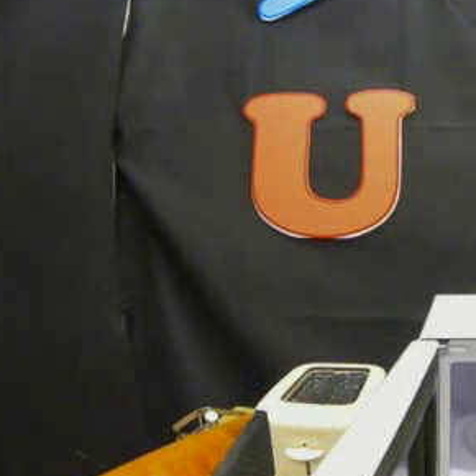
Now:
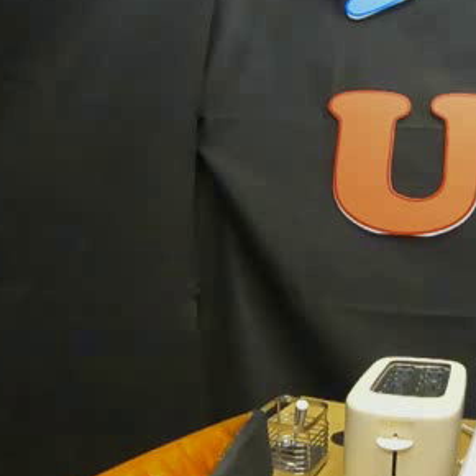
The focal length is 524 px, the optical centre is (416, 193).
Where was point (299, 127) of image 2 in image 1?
[215, 133]
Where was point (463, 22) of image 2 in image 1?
[377, 17]
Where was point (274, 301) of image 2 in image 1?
[203, 311]
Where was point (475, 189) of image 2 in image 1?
[394, 187]
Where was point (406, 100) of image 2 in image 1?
[321, 100]
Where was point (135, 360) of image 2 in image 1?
[71, 377]
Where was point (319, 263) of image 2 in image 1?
[242, 270]
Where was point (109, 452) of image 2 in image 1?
[56, 470]
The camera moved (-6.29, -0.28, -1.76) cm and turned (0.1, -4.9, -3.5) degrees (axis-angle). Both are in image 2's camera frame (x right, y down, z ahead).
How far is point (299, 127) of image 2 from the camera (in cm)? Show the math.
In image 1: (215, 133)
Lens distortion: too large to triangulate
Depth ~ 93.5 cm
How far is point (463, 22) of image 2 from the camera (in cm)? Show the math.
In image 1: (377, 17)
Lens distortion: too large to triangulate
Depth ~ 97.3 cm
